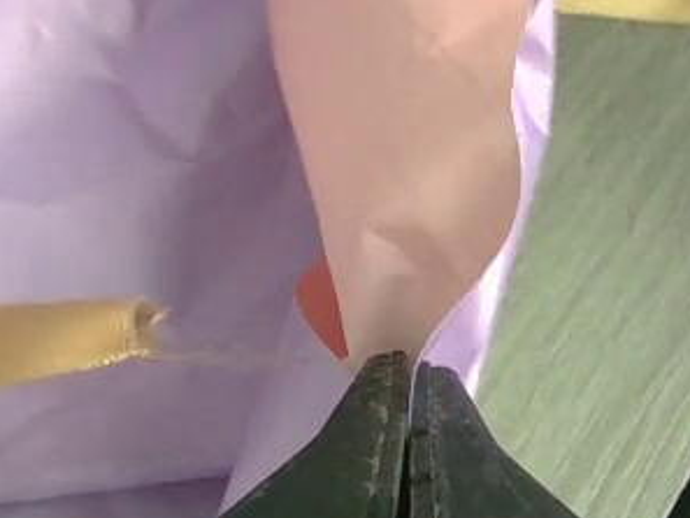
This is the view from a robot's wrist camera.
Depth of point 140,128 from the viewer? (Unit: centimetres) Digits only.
24.8
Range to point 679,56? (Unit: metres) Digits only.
0.351
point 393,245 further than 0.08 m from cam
yes
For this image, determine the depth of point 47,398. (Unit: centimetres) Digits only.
22.9
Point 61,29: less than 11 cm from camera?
no
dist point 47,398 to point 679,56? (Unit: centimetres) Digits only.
24.5
